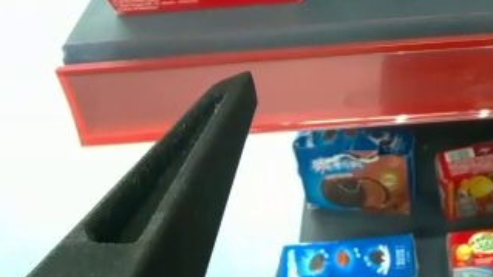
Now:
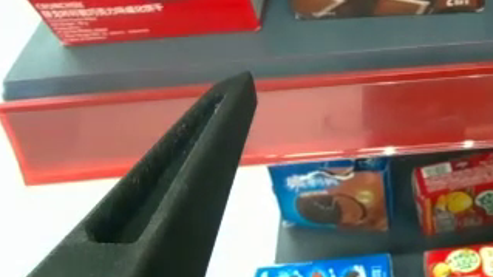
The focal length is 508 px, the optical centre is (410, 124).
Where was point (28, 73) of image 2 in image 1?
[85, 38]
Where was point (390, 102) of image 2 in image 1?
[427, 70]
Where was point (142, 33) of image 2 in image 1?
[192, 3]
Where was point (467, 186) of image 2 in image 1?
[489, 171]
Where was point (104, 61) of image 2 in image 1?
[157, 28]
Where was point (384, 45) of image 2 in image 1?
[422, 15]
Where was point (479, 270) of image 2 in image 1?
out of view
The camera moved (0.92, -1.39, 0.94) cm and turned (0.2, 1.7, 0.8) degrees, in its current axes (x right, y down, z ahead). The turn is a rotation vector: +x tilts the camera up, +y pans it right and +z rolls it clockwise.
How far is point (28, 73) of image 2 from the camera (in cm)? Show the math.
In image 1: (85, 38)
Lens distortion: too large to triangulate
Depth ≈ 21.3 cm
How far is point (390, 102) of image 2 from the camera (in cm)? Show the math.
In image 1: (427, 70)
Lens distortion: small
With the camera's turn undone = (427, 70) rotated by (-0.2, -1.7, -0.8) degrees = (411, 72)
Disparity in y = 72 − 102 = -30 px
Pixels from centre = 72 − 124 = -52 px
Depth = (focal length × move down − pixels from centre × move ahead) ÷ disparity = (508 × (-1.39) − (-52) × 0.94) ÷ (-30) = (-706.12 − (-48.88)) ÷ (-30) = -657.24 ÷ (-30) = 21.9 cm
